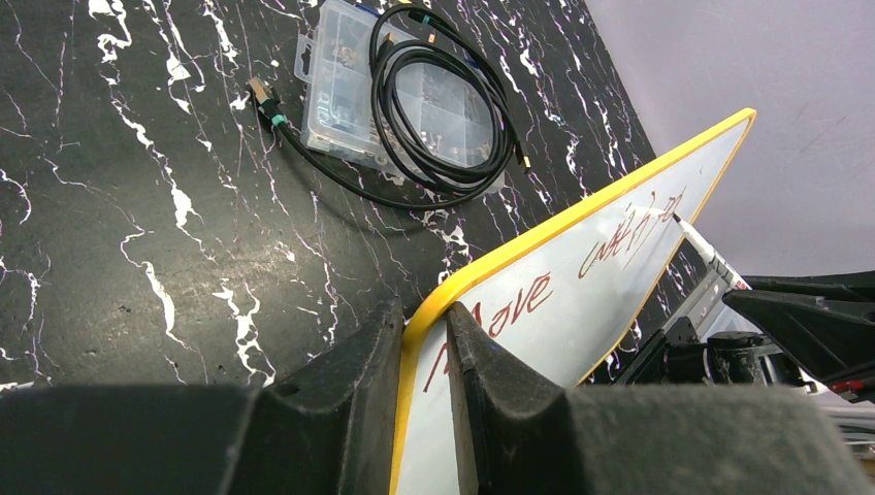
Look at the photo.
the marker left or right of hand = right
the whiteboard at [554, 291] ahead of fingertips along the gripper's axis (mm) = 43
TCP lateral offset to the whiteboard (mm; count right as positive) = 63
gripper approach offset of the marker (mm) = 119
